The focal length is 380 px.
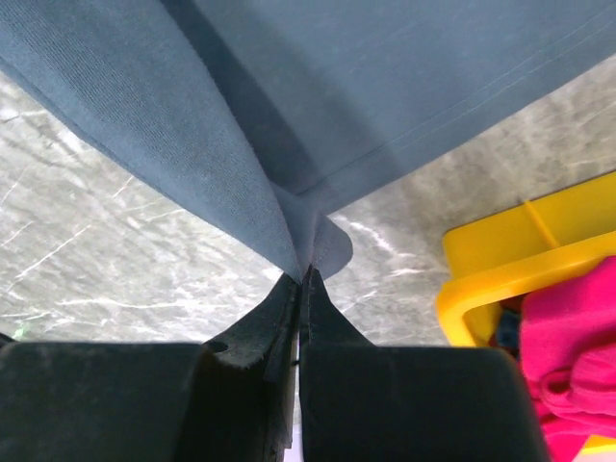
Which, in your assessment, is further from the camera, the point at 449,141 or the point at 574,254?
the point at 449,141

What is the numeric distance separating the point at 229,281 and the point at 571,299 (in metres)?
0.20

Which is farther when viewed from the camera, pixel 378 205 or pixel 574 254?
pixel 378 205

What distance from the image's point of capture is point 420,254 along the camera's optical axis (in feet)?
0.81

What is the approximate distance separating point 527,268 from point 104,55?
0.649 ft

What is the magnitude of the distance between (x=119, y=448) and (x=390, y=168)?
192 millimetres

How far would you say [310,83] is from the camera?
0.576ft

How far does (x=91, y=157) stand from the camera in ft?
0.67

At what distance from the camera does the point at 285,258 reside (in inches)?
5.69

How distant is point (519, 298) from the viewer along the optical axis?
0.24 m

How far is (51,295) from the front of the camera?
11.12 inches

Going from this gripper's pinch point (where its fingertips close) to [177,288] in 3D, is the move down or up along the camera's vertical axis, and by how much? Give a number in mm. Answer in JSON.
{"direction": "down", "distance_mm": 25}

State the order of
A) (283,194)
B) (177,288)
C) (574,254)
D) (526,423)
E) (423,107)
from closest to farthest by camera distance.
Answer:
(526,423) < (574,254) < (423,107) < (283,194) < (177,288)

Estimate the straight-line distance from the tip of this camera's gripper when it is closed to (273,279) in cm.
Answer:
12.0

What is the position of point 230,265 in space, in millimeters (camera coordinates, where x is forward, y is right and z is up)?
(257, -58, -24)

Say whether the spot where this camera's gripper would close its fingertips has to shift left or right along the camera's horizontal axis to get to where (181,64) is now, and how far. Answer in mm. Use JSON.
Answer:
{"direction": "left", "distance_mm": 49}

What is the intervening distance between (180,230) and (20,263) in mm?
124

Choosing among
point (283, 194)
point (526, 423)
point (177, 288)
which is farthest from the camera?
point (177, 288)

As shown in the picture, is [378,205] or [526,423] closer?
[526,423]

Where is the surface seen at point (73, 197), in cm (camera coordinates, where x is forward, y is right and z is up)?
(22.2, -14.3, 1.9)

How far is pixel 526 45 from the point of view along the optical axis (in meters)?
0.16

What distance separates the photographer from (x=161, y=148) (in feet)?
0.48

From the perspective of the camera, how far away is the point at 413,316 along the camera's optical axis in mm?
291

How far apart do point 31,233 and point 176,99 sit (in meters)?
0.17

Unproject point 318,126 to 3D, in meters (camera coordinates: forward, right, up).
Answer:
(0.190, 0.001, 0.051)

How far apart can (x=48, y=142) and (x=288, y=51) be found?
13.7 cm

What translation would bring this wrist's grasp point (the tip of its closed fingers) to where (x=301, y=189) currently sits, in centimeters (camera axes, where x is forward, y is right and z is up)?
(6.6, -0.2, 4.1)
